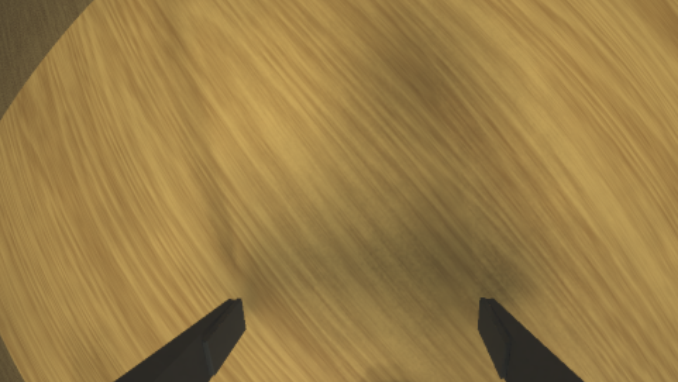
Question: Which one's closer to the fingers, the spot at pixel (x=19, y=165) or the spot at pixel (x=97, y=331)?
Answer: The spot at pixel (x=97, y=331) is nearest.

Question: how to center the jaws on the spot at pixel (x=289, y=72)? left or right, up or down, how much
Answer: 0.030 meters to the left and 0.092 meters up to line up with the spot at pixel (x=289, y=72).

Question: What's the along-axis gap between the gripper tips and the spot at pixel (x=289, y=72)?
Answer: Approx. 0.029 meters.

